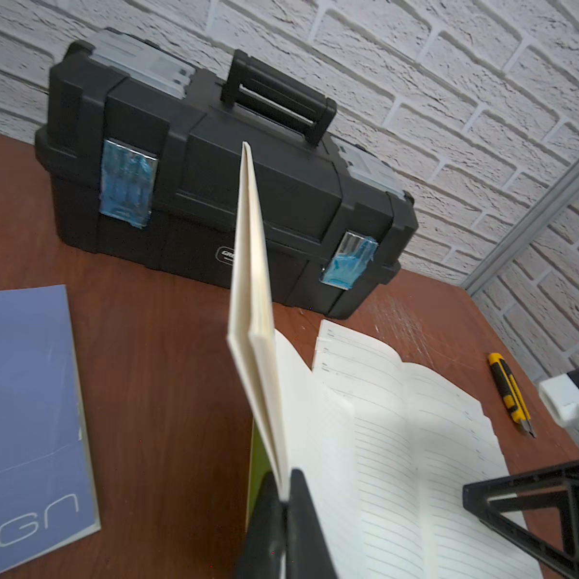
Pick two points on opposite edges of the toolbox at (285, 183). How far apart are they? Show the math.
Actual size ≈ 38.2 cm
Endpoints: (47, 119), (415, 219)
Size in the image = sqrt((415 - 47)^2 + (219 - 119)^2) = 381 px
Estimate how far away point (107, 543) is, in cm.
21.8
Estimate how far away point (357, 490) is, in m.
0.309
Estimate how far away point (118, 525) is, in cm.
22.6
